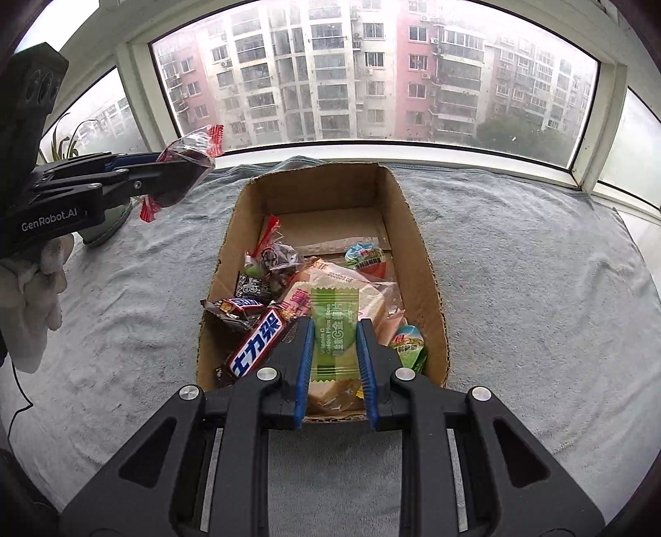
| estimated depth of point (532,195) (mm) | 327 |
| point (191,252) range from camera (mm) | 303 |
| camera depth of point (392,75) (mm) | 306 |
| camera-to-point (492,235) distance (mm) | 278 |
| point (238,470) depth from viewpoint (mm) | 39 |
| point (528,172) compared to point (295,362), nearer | point (295,362) |
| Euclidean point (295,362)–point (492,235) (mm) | 300 |
